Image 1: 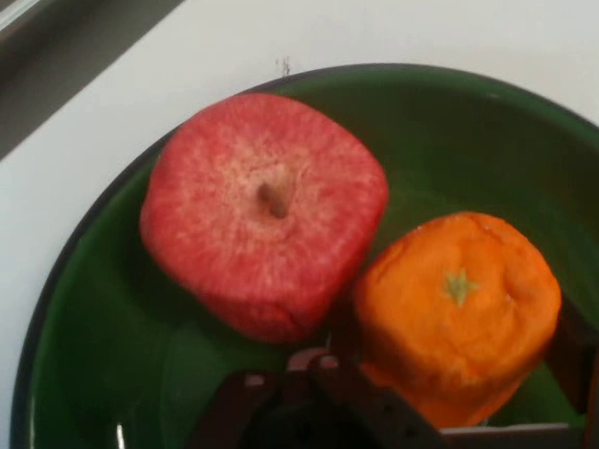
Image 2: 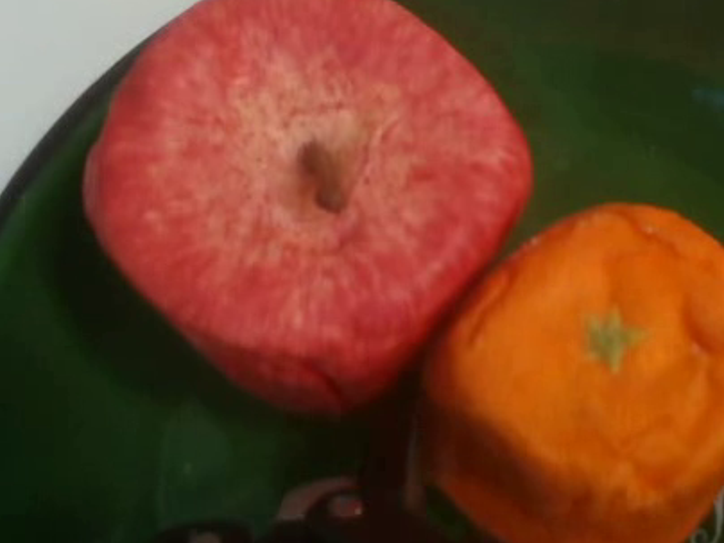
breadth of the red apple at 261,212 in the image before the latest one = 0.066 m
